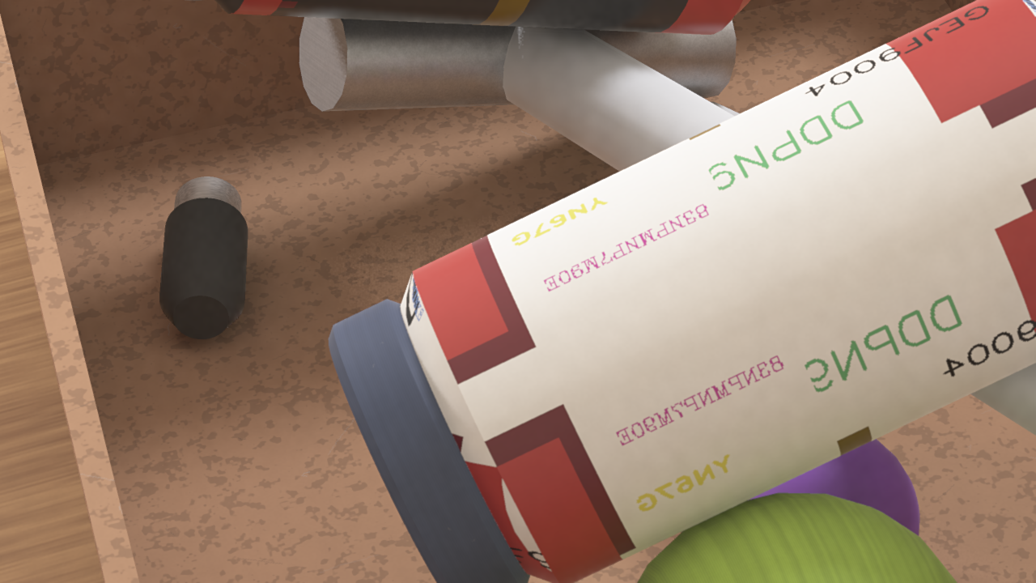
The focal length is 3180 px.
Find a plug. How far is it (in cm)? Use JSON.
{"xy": [204, 258], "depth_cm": 76.3}
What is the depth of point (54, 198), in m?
0.82
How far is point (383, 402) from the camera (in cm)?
58.0
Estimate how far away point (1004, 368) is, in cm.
59.2
